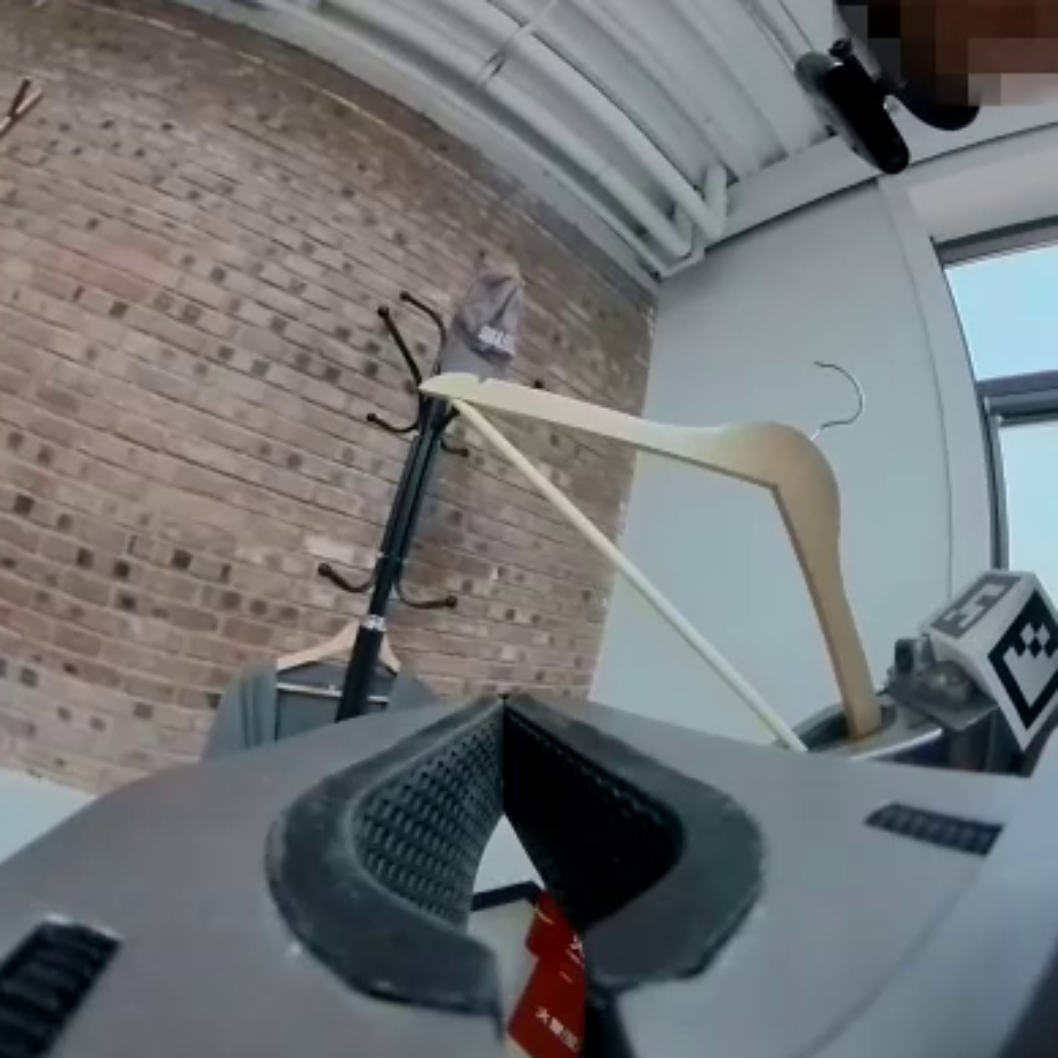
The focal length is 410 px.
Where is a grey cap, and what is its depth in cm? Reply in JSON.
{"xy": [482, 344], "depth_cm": 69.5}
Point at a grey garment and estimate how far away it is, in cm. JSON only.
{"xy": [259, 713], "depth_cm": 65.0}
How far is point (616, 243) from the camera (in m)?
1.65
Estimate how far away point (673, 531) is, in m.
1.43
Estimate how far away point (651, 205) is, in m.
1.34
